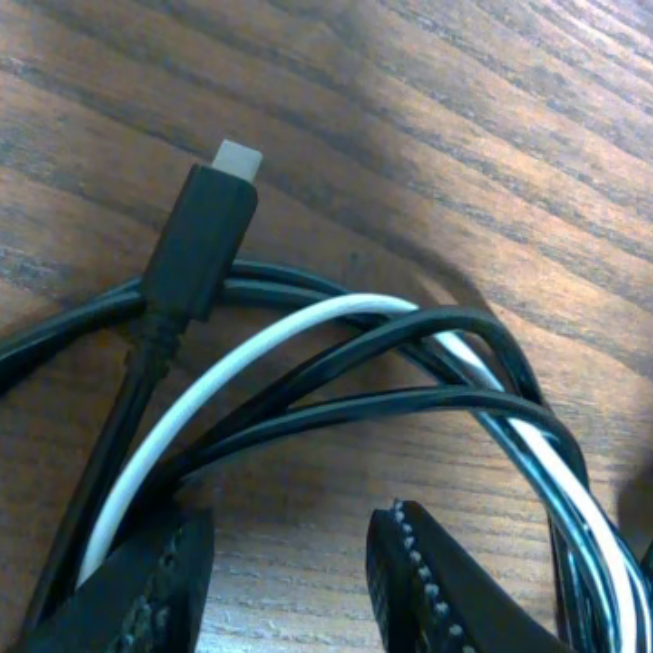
Along the approach direction, how far is the wood grain past the fingertips, in centimetres? Reply in plain English.

6.6 cm from the fingertips.

Q: Based on the wrist camera image, which vertical direction must the end effector shift to point directly at the wood grain? Reply in plain English.

The gripper should go up.

Is the wood grain right of the gripper or left of it? Reply in plain English.

Right, judging by the image.

